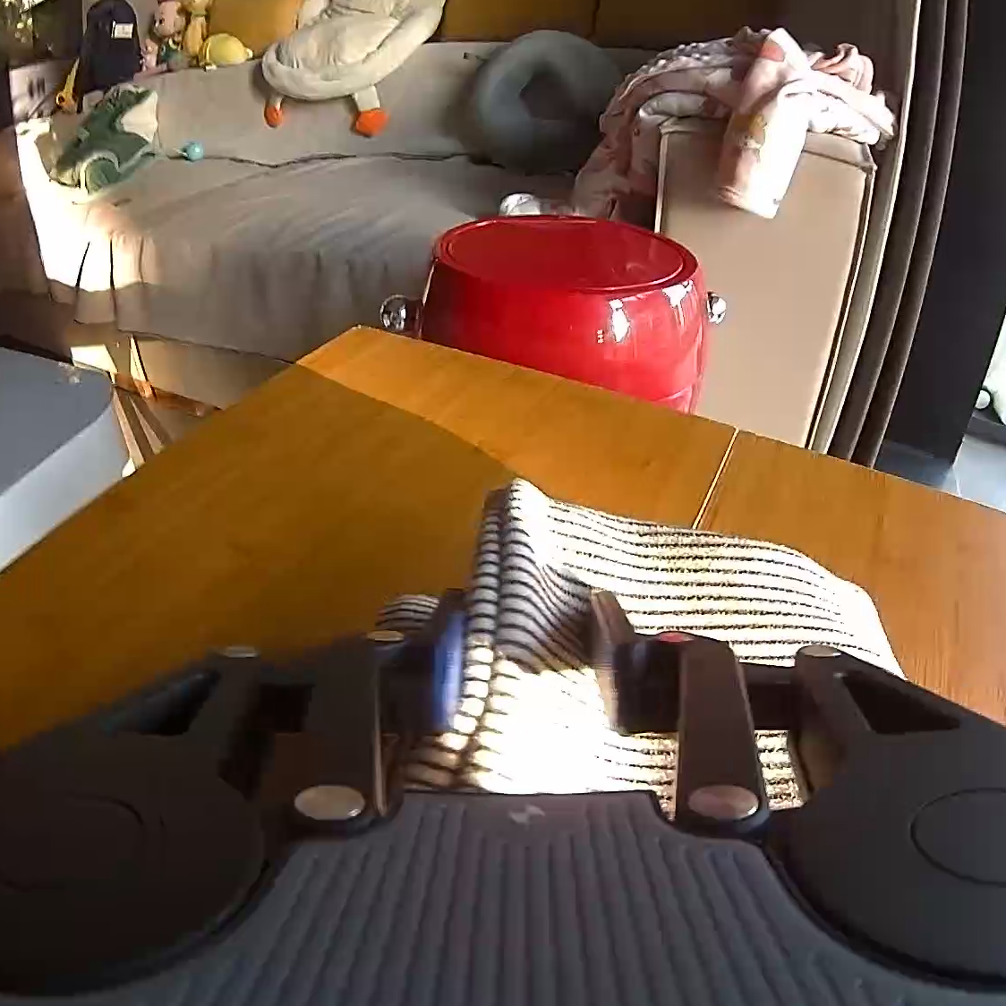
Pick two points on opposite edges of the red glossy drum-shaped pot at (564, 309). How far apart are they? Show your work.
Physical span ~ 22.8 cm
Edge pixels: (431, 256), (707, 332)
Span in pixels = sqrt((707 - 431)**2 + (332 - 256)**2) = 286 px
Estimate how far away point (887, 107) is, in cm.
69.9
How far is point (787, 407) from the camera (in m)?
0.760
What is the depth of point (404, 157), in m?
1.323
